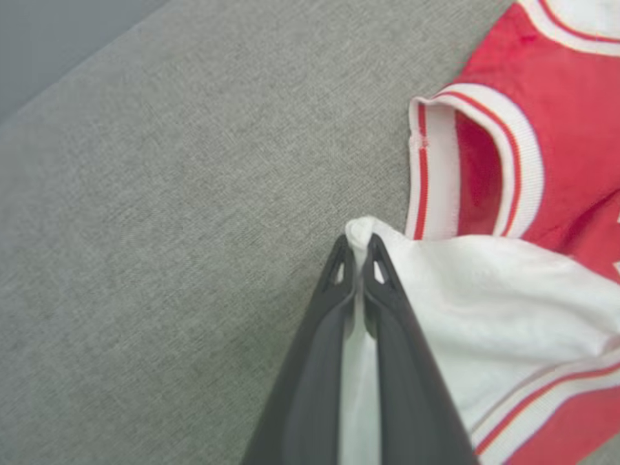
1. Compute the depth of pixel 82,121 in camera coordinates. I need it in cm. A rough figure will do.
16 centimetres
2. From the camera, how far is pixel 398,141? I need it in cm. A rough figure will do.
14 centimetres
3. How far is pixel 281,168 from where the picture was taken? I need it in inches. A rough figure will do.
6 inches
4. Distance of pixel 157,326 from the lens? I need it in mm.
141 millimetres
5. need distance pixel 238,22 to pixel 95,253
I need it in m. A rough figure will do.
0.13 metres
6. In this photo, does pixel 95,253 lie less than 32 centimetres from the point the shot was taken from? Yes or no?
yes
